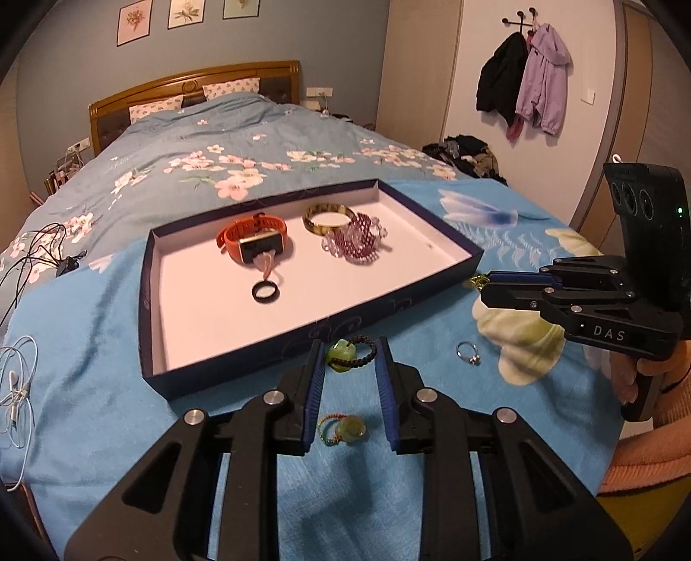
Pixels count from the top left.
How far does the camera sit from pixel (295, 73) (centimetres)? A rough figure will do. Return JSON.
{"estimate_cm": 168}
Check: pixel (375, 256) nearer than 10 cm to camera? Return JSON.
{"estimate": false}
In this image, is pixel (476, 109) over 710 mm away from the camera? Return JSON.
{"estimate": true}
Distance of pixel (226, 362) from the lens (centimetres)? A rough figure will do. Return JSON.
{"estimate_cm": 14}
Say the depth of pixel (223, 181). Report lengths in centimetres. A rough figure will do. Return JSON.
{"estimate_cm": 49}
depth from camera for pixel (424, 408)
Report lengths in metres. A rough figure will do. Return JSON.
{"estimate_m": 0.07}
